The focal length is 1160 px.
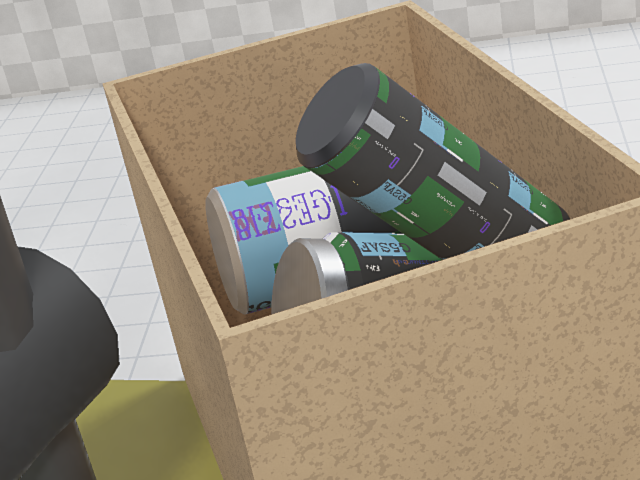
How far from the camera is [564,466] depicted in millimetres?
530

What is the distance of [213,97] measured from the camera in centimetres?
71.4

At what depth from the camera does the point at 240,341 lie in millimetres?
444

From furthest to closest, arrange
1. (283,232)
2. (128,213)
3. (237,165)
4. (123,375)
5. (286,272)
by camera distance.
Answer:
1. (128,213)
2. (123,375)
3. (237,165)
4. (283,232)
5. (286,272)

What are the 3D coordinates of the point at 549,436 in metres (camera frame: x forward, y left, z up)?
(0.518, -0.103, -0.088)

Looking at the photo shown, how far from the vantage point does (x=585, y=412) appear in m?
0.52

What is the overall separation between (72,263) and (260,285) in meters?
0.38

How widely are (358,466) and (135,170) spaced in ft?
0.75

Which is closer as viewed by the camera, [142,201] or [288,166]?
[142,201]

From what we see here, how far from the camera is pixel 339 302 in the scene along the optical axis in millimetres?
450

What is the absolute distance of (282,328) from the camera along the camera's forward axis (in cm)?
44.8

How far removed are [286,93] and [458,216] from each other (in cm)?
24.6

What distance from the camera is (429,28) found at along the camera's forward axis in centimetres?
69.6

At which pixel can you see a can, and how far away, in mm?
(415,167), 495 mm

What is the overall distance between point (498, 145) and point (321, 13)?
2.078ft

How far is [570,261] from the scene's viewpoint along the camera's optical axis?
47.7cm

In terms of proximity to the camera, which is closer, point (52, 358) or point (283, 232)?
point (52, 358)

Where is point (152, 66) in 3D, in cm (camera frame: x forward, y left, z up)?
(128.9, 18.6, 19.3)
